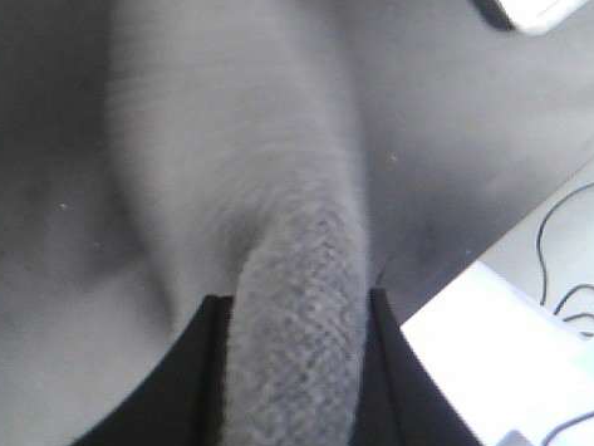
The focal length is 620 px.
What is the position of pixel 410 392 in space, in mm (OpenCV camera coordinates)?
(16, 23, 88)

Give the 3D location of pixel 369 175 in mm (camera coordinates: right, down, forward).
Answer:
(42, -27, 352)

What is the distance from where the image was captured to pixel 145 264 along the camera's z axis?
319mm

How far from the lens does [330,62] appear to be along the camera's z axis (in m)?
0.342

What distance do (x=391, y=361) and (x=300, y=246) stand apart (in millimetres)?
24

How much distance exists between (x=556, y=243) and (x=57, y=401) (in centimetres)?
127.8

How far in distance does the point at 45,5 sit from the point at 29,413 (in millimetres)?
200

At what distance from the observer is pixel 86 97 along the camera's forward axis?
1.013 ft

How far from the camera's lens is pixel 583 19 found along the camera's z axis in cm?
38.9

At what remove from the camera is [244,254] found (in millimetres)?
120

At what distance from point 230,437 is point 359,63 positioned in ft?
0.969

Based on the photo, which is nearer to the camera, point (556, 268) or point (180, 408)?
point (180, 408)

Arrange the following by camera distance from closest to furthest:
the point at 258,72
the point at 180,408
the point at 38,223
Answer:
the point at 180,408
the point at 258,72
the point at 38,223

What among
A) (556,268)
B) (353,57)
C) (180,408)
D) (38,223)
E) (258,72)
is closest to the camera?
(180,408)

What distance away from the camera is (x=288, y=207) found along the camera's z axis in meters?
0.114

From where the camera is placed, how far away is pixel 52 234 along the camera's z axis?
12.05 inches

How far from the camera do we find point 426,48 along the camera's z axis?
360 mm

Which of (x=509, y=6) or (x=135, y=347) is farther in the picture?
(x=509, y=6)

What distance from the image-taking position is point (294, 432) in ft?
0.264

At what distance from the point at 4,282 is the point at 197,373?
0.803 ft

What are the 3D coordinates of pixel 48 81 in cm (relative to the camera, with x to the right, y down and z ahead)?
(-12.3, -7.0, 30.4)

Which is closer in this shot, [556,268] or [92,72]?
[92,72]

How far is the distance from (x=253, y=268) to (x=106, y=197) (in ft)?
0.744
